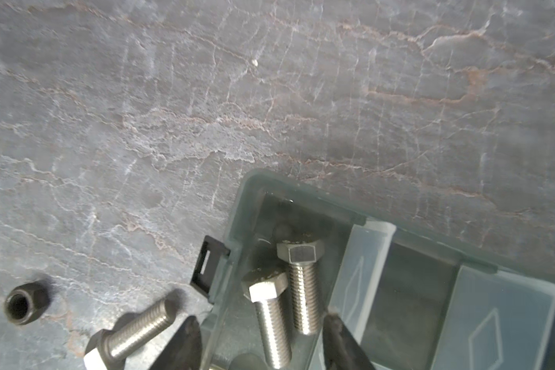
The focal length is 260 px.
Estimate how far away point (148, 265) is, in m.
0.170
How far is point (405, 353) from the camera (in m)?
0.152
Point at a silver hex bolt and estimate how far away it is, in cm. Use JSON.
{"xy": [264, 283], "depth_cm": 14.0}
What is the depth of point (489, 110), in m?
0.160
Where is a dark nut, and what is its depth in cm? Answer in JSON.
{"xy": [28, 299], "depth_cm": 16.4}
